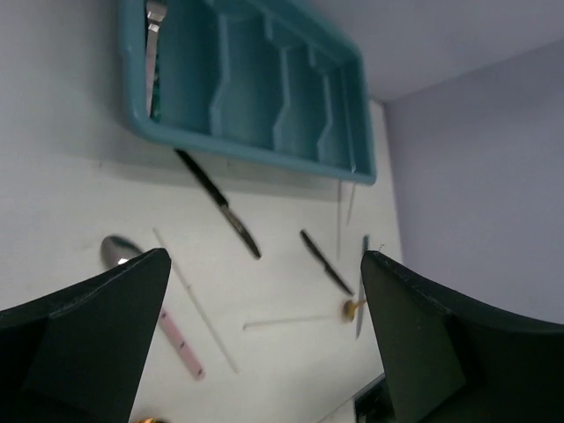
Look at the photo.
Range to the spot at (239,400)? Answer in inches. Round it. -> 19
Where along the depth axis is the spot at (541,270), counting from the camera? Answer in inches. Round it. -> 32
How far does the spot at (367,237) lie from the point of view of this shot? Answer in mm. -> 815
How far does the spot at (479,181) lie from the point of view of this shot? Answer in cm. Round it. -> 89
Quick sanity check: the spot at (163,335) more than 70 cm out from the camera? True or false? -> false
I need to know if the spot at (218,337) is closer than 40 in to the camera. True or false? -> true
